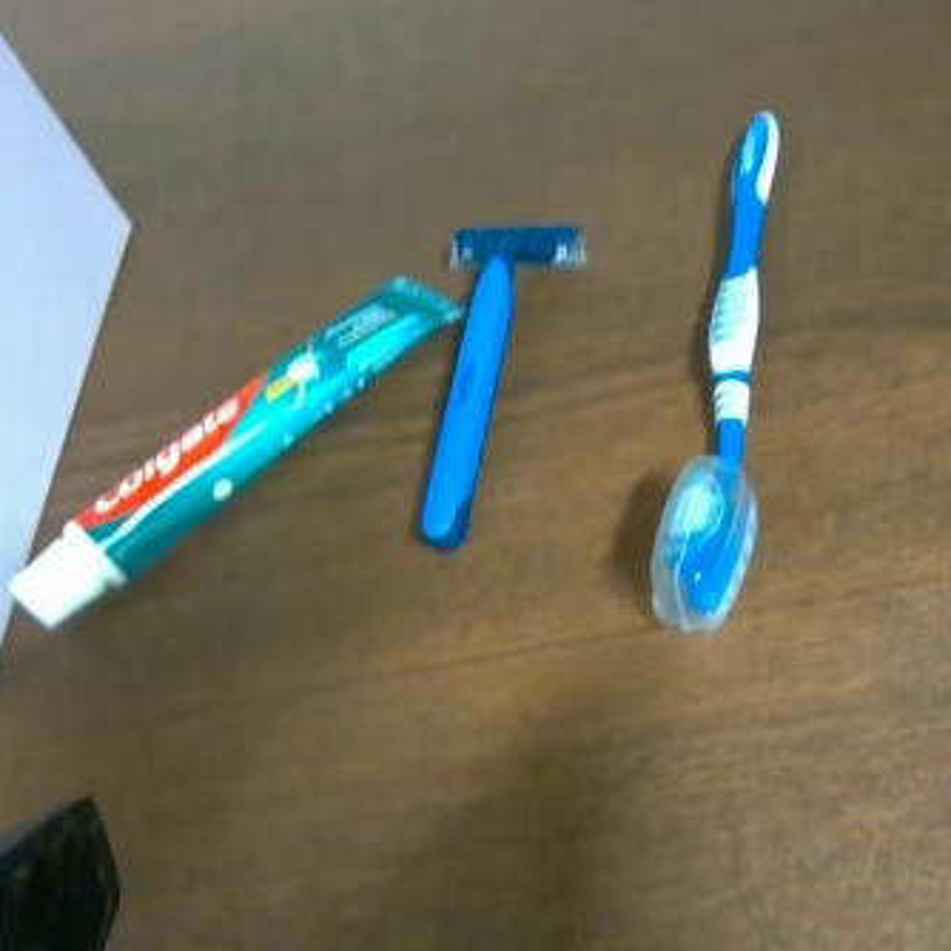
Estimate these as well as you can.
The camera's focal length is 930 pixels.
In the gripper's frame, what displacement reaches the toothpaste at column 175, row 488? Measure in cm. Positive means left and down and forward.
[+10.3, +2.6, +15.5]
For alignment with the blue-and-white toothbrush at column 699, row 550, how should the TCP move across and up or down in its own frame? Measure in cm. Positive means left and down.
[-3.1, +2.3]
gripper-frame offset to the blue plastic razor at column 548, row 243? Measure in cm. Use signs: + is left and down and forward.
[+0.4, -2.7, +22.6]
